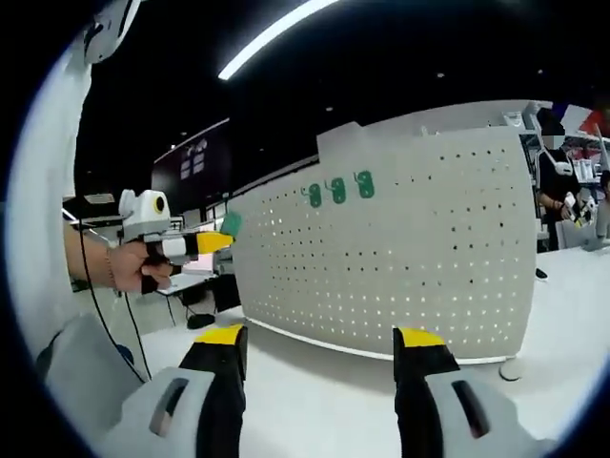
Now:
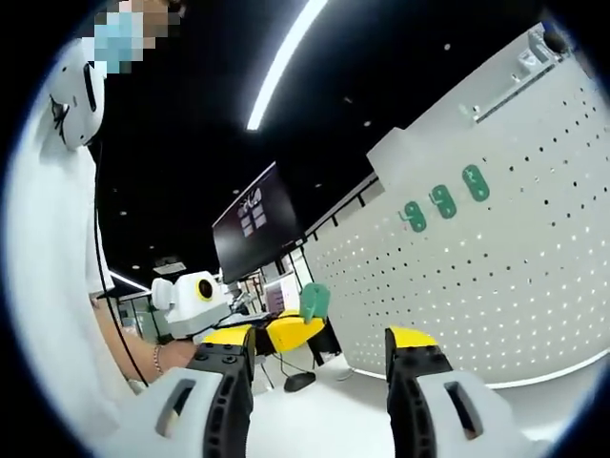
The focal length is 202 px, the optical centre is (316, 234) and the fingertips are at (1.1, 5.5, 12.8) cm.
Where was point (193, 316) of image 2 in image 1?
[147, 221]
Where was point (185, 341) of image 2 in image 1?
[138, 241]
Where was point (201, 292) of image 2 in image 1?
[157, 205]
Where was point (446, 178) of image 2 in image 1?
[345, 175]
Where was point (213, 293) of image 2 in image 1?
[163, 209]
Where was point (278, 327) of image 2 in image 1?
[204, 236]
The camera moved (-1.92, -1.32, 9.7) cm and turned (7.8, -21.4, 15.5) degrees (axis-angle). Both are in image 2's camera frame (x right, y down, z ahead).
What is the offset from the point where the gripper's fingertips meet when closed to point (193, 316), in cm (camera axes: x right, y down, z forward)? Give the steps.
Same point in image 1: (147, 221)
Lens distortion: too large to triangulate
Depth by eye ≈ 16.6 cm
Right of the camera ≈ -12.6 cm
Down from the camera ≈ 8.4 cm
Offset = (right, down, depth) - fingertips = (-12.6, 8.4, 16.6) - (1.1, 5.5, 12.8) = (-13.7, 2.9, 3.8) cm
Is that point where the fingertips would close? no
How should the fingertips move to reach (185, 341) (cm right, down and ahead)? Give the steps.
Same point in image 1: (138, 241)
Lens distortion: too large to triangulate
Depth by eye ≈ 16.4 cm
Right of the camera ≈ -14.4 cm
Down from the camera ≈ 11.7 cm
Offset = (right, down, depth) - fingertips = (-14.4, 11.7, 16.4) - (1.1, 5.5, 12.8) = (-15.5, 6.2, 3.6) cm
Is that point where the fingertips would close? no
